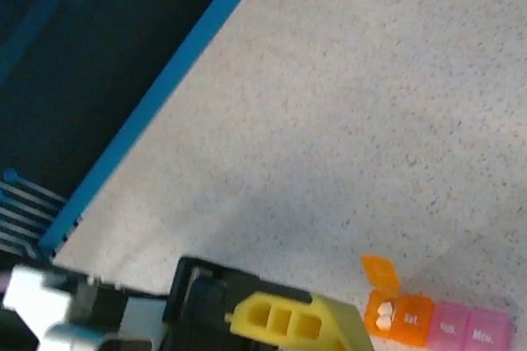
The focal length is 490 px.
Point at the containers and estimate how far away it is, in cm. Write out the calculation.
Pixel: (438, 325)
Opposite edges: (370, 295), (511, 332)
Size in the image = sqrt((511 - 370)^2 + (332 - 295)^2) = 146 px
Physical size: about 11.6 cm
Distance = focal length * physical size / size in the image = 490 * 11.6 / 146 = 38.9 cm
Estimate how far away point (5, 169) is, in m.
0.700
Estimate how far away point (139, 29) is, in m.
0.731
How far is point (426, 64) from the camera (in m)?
0.505
